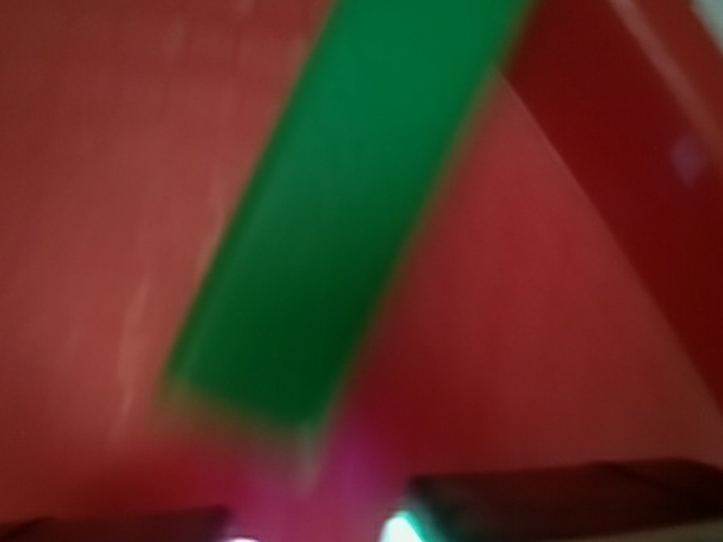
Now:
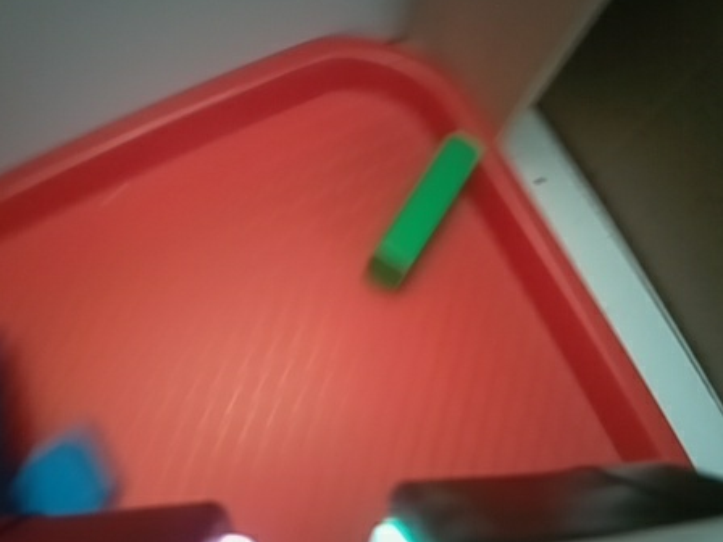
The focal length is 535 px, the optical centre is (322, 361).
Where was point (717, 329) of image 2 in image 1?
out of view
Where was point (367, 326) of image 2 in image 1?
[290, 518]
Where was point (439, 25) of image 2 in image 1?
out of view
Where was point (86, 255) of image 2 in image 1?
out of view
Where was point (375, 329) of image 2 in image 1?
[311, 522]
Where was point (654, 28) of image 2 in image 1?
out of view
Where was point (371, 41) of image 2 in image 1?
out of view
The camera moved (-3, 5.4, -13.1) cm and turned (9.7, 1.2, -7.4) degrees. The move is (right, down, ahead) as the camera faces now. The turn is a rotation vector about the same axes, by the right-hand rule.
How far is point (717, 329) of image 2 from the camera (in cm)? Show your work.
In image 1: out of view, so can't triangulate
Estimated depth ~ 21.8 cm
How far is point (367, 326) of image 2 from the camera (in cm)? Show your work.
In image 1: (290, 518)
Lens distortion: small
With the camera's turn undone = (290, 518) rotated by (-9.7, -1.2, 7.4) degrees = (249, 616)
Parallax in y = 616 - 326 = 290 px
Pixels from centre = 616 - 361 = 255 px
Depth = (focal length * move down - pixels from centre * move ahead) / parallax = (535 * 5.4 - 255 * (-13.1)) / 290 = (2889 - (-3340.5)) / 290 = 6229.5 / 290 = 21.5 cm
